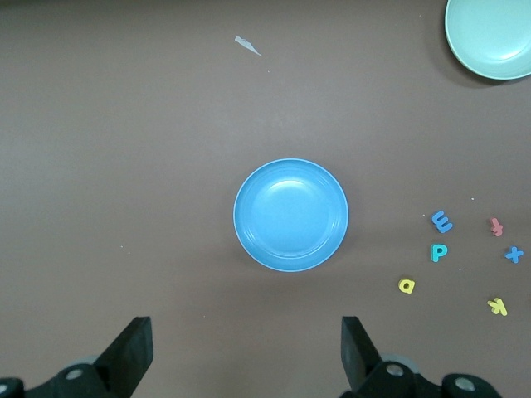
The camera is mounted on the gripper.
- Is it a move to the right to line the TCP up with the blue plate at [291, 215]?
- yep
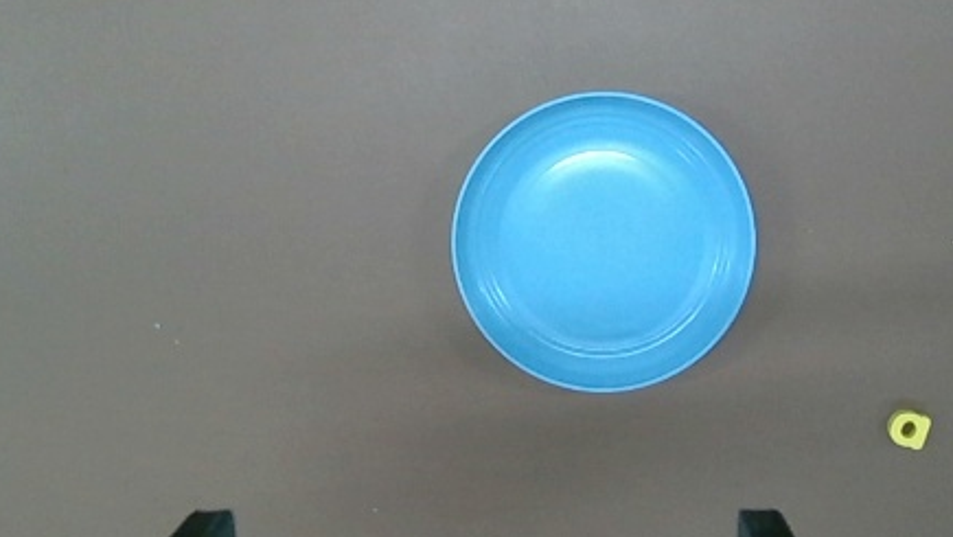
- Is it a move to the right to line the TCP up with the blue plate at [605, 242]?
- yep
